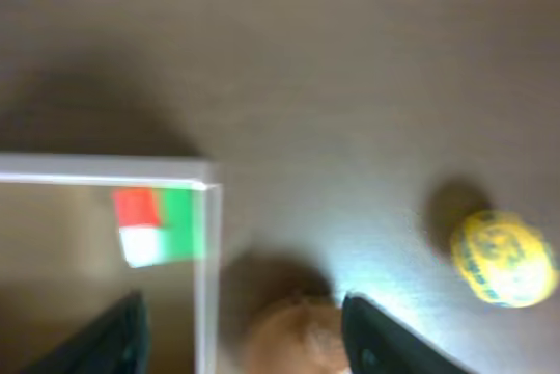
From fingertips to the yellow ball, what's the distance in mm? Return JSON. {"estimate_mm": 243}
